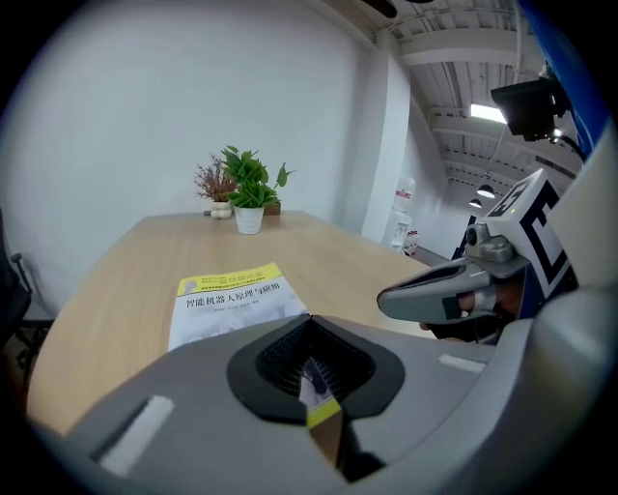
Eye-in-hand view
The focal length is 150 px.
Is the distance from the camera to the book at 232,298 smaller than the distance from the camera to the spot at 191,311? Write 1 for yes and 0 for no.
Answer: 0
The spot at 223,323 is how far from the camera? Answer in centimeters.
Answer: 16.0 centimeters
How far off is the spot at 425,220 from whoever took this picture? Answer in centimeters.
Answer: 345.4 centimeters
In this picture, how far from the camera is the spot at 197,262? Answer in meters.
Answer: 0.291 meters
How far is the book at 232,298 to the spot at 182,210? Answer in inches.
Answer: 30.1 inches
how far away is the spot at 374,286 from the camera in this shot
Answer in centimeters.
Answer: 31.5 centimeters
